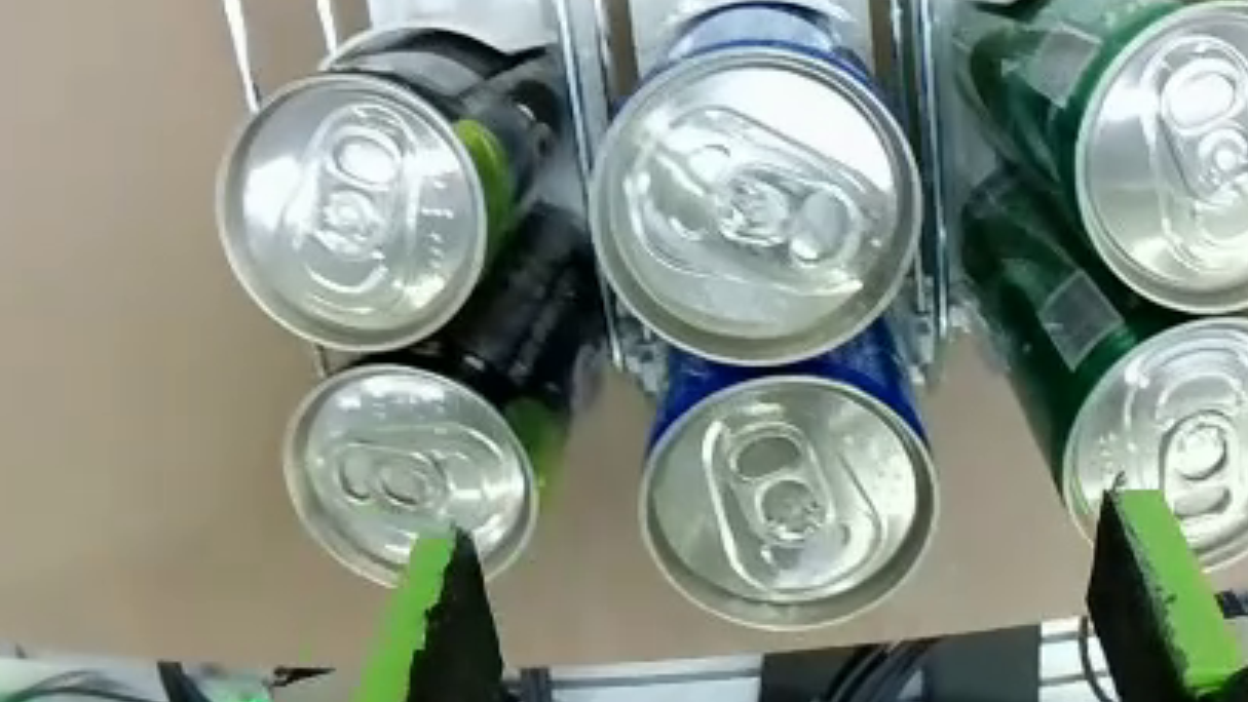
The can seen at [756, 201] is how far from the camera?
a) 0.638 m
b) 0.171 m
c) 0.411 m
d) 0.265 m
b
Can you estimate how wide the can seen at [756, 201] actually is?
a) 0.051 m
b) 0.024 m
a
